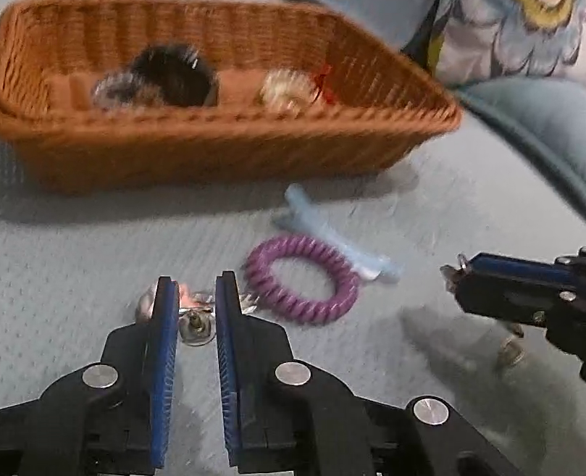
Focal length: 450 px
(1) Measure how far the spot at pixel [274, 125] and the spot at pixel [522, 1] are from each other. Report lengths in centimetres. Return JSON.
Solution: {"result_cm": 45.9}
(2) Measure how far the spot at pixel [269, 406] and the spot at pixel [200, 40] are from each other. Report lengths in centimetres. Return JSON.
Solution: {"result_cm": 32.0}
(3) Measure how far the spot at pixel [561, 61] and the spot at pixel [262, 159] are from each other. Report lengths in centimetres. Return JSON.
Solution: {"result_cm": 55.4}
